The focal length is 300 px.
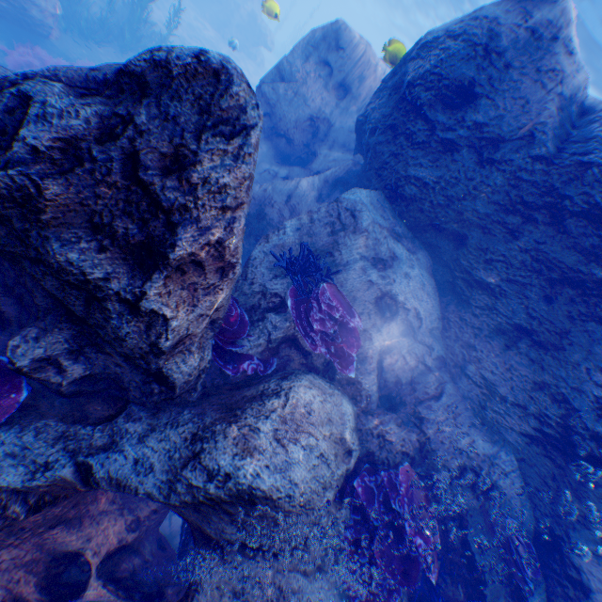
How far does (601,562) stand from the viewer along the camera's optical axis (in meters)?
3.92

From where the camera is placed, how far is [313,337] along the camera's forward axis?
4.39 metres

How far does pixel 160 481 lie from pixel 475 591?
15.6 feet

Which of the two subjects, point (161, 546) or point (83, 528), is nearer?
point (83, 528)

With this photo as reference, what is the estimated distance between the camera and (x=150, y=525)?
4.13 meters

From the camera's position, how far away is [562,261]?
434 cm

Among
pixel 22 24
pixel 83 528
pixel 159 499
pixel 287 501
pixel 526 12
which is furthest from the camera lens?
pixel 22 24

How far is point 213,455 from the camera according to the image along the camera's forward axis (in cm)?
288

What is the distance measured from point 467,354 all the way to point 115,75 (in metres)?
5.86

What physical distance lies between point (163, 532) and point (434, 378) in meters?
5.14

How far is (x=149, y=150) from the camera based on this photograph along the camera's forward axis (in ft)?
7.40

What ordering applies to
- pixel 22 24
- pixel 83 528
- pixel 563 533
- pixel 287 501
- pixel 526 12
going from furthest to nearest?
pixel 22 24, pixel 526 12, pixel 563 533, pixel 83 528, pixel 287 501

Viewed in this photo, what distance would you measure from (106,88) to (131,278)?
1.59 meters

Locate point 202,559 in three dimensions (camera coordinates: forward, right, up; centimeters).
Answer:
(321, -105, -276)

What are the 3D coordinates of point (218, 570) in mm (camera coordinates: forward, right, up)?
(3123, -854, -2796)

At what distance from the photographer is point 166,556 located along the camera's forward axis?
4.40 metres

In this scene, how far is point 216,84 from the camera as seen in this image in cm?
226

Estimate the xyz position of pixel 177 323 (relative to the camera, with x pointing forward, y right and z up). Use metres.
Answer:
(2.78, -1.14, -0.20)

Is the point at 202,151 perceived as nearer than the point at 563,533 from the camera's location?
Yes

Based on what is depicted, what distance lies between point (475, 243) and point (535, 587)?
497cm

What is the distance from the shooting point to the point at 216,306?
10.4 feet

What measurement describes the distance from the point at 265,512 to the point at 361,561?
1736mm

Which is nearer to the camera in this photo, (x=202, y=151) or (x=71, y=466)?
(x=202, y=151)
